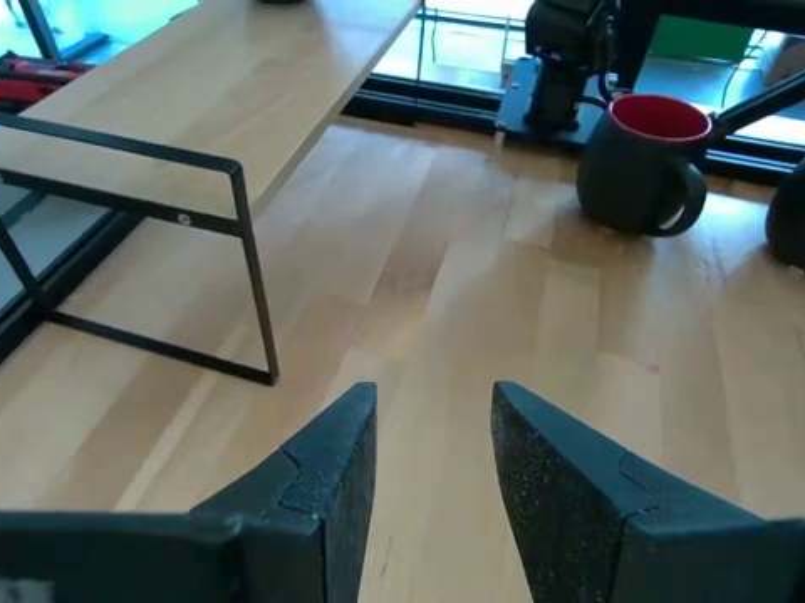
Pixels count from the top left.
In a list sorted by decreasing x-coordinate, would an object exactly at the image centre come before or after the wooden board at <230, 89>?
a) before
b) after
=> a)
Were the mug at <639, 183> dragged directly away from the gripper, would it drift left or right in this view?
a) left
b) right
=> b)
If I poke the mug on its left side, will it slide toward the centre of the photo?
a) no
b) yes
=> a)
